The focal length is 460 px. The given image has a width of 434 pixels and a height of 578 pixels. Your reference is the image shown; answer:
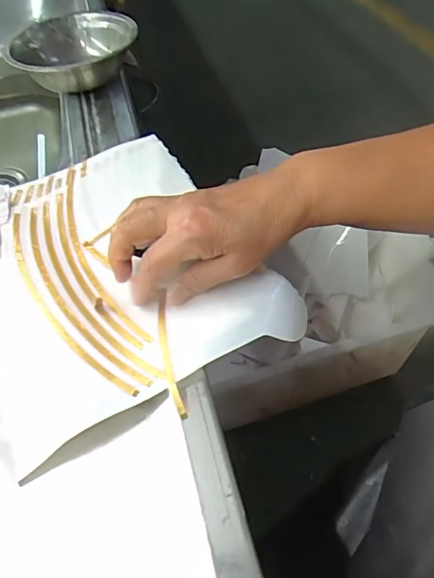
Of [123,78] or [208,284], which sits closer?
[208,284]

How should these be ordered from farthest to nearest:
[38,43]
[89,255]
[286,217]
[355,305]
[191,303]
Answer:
1. [355,305]
2. [38,43]
3. [89,255]
4. [191,303]
5. [286,217]

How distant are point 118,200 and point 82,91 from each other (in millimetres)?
254

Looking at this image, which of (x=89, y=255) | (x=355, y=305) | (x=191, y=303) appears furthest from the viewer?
(x=355, y=305)

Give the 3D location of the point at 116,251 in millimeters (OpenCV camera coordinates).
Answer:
(-72, -27, 330)

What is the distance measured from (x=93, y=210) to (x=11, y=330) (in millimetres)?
137

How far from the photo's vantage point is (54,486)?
29.0cm

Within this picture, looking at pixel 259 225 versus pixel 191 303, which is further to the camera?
pixel 191 303

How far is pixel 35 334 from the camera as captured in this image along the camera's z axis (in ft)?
1.121

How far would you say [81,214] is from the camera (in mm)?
427

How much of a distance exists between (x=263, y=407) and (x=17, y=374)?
2.442 ft

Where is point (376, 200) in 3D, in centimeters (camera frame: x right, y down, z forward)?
(10.5, -5.8, 30.3)

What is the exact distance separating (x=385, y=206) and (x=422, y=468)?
0.560 ft

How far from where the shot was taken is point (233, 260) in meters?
0.314

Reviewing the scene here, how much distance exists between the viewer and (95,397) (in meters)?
0.308

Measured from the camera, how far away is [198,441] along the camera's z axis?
0.282 meters

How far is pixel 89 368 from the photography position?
320 millimetres

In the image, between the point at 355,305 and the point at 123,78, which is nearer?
the point at 123,78

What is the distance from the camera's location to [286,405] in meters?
1.005

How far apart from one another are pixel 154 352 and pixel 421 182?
21.2 cm

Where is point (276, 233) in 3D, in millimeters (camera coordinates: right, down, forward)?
(40, -37, 307)

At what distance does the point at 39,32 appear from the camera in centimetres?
61.6

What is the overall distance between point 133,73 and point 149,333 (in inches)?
78.27
